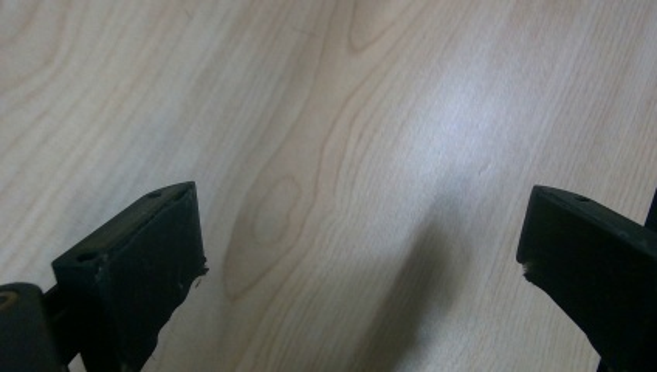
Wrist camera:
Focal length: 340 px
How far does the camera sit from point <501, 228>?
Depth: 120 mm.
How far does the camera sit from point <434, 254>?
Depth: 117 mm.
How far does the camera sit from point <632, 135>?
Depth: 130 mm.
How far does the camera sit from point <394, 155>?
Depth: 122 mm.
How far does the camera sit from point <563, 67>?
Depth: 133 mm.
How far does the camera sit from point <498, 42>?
Depth: 133 mm.
